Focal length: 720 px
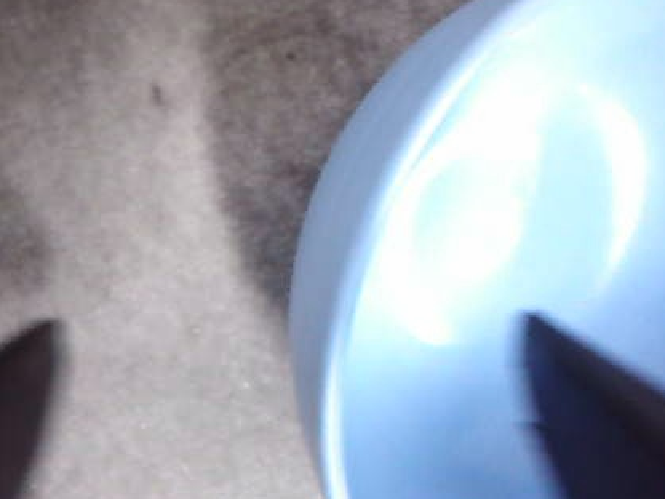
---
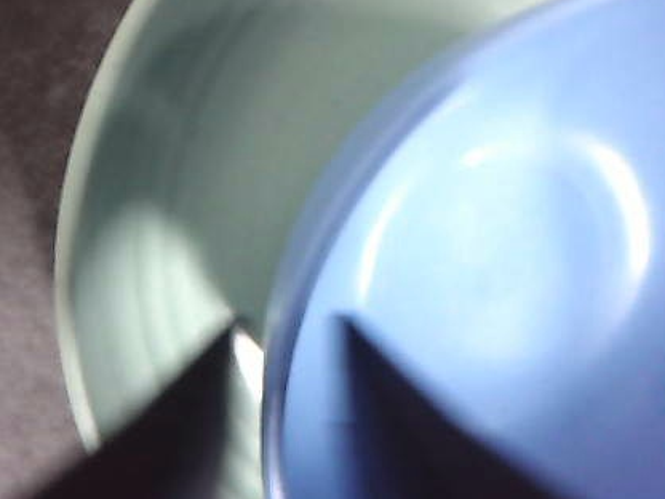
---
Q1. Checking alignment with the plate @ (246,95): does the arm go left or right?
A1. left

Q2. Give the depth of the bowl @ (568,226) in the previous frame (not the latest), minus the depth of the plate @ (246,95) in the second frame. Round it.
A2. 1 in

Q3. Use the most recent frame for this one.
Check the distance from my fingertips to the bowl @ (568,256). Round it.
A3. about 3 in

